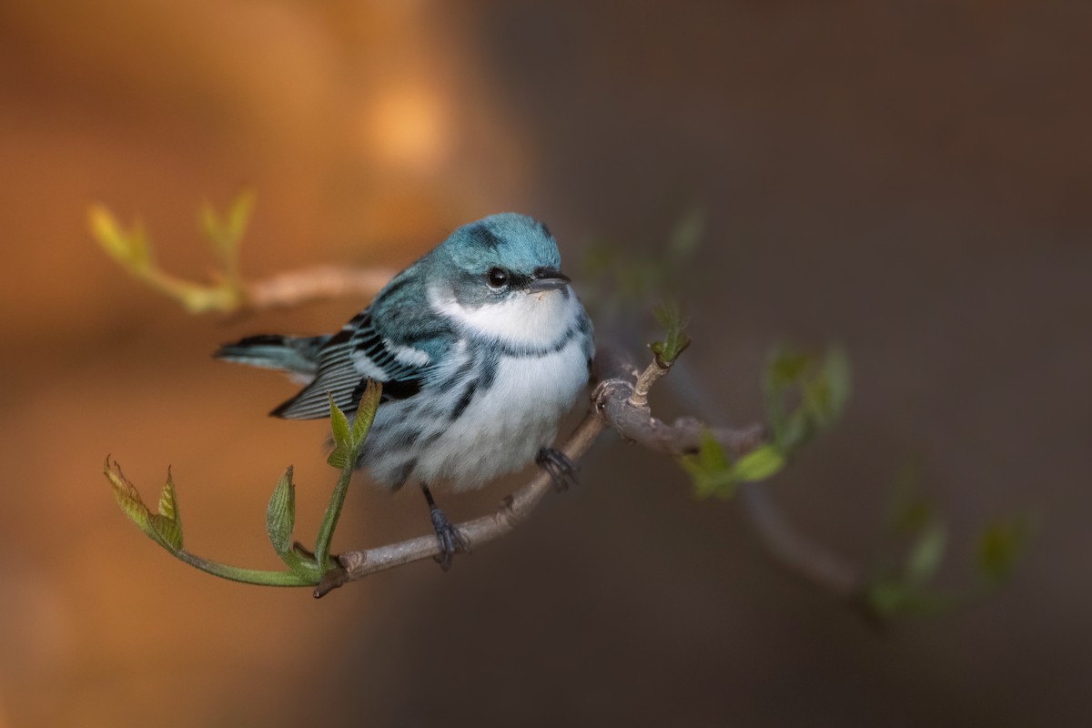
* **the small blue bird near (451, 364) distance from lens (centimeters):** 31.9
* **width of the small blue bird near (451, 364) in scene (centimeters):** 5.0
